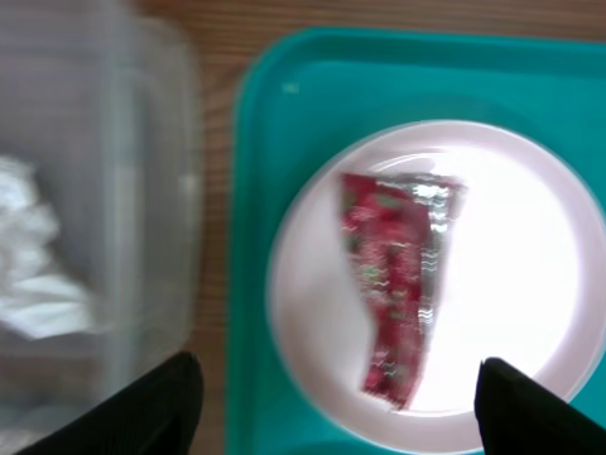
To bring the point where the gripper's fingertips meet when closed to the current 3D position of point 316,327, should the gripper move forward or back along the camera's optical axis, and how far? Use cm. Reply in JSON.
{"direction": "forward", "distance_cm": 14.1}

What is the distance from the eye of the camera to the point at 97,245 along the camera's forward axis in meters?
0.25

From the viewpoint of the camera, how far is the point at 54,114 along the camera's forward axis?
241 millimetres

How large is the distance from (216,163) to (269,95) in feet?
0.16

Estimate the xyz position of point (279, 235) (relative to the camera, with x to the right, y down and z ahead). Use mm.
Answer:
(-13, 5, 241)

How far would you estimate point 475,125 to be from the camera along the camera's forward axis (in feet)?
0.66

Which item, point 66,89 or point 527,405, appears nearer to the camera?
point 527,405

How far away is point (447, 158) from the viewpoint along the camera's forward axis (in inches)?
8.25

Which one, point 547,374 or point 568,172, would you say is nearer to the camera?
point 568,172

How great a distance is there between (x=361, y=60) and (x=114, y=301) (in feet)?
0.66

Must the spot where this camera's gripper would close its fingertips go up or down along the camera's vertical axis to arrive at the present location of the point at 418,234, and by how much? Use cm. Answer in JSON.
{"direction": "up", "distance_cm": 3.0}

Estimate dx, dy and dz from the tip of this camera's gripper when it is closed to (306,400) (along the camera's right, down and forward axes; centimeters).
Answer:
(-0.6, 7.3, 16.0)

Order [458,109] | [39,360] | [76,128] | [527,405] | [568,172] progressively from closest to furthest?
1. [527,405]
2. [568,172]
3. [458,109]
4. [76,128]
5. [39,360]

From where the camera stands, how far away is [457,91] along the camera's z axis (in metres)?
0.22

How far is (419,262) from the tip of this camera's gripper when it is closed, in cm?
12.8

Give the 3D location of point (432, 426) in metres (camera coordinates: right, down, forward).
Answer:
(0.079, 0.121, 0.241)

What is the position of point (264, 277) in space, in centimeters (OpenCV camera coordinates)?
(-2.2, 2.9, 24.6)

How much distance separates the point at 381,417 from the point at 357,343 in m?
0.05

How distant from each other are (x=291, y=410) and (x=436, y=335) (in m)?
0.10

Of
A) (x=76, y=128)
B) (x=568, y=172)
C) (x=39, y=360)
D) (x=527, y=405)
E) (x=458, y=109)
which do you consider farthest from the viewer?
(x=39, y=360)

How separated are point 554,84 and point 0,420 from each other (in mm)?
383

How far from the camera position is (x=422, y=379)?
0.24 m

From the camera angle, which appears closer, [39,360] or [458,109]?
[458,109]

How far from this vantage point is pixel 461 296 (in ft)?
0.77

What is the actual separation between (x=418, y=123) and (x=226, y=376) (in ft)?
0.62

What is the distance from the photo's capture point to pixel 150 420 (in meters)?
0.07

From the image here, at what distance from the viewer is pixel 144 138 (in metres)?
0.24
